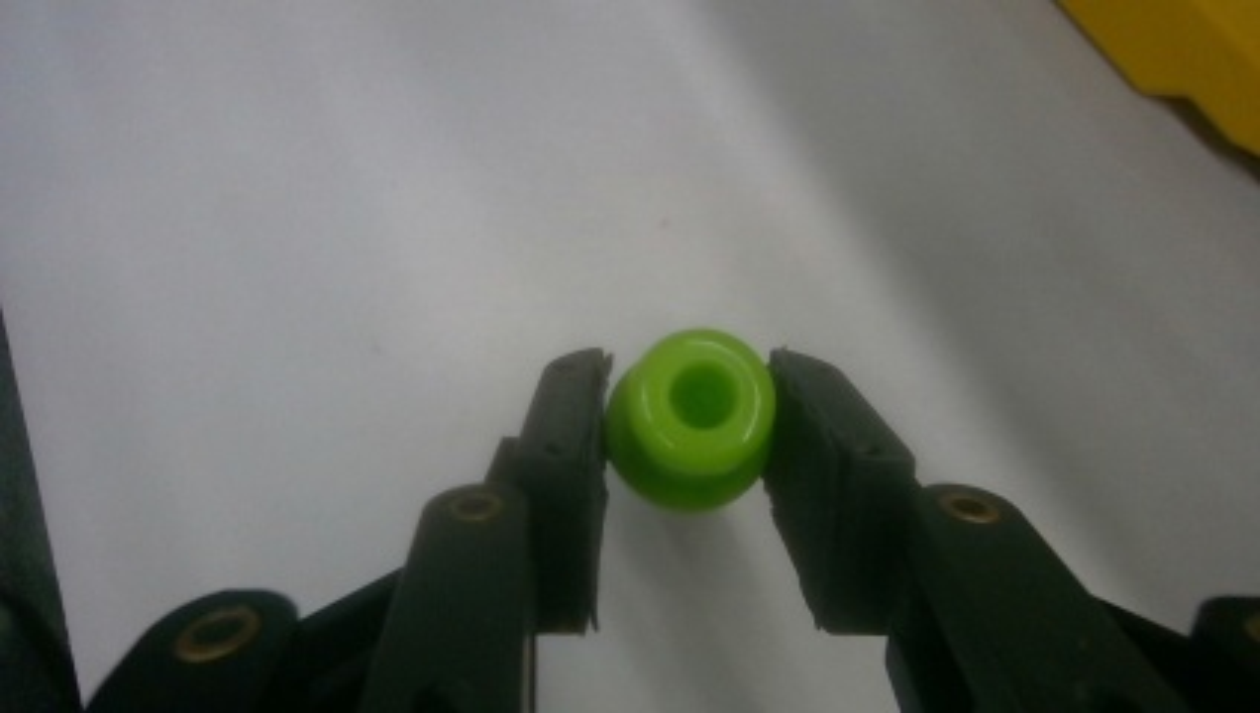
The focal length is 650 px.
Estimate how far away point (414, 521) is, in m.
0.130
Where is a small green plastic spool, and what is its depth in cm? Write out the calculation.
Pixel: (693, 396)
Endpoints: (690, 331), (690, 509)
Size in the image = 509 - 331 = 178 px
Actual size ≈ 2.4 cm
Depth = focal length * actual size / size in the image = 650 * 2.4 / 178 = 8.8 cm
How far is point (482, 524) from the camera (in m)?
0.064
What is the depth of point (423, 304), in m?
0.146
